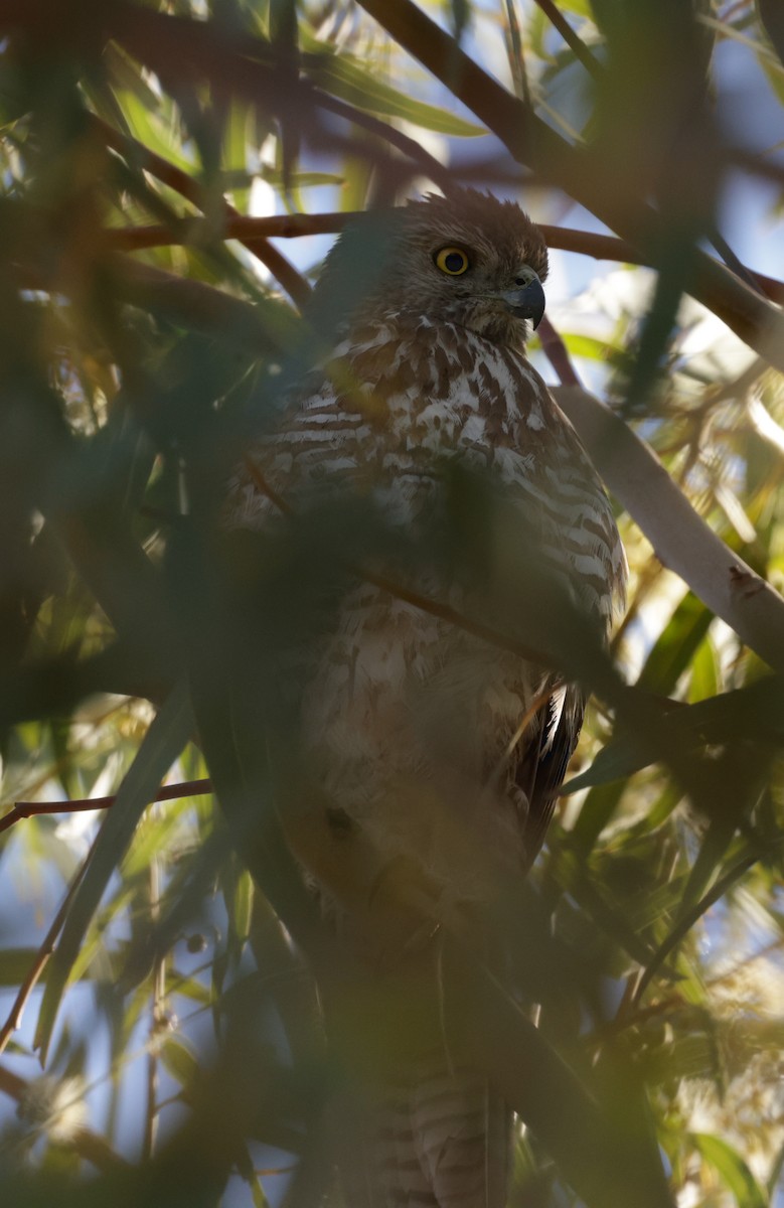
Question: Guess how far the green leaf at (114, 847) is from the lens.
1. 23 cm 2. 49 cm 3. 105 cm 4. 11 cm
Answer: 2

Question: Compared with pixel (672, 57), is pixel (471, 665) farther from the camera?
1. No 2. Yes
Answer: 2

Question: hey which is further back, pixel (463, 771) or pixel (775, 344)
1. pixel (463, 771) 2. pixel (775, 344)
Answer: 1

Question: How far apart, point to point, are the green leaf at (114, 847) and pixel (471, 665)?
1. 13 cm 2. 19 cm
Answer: 2

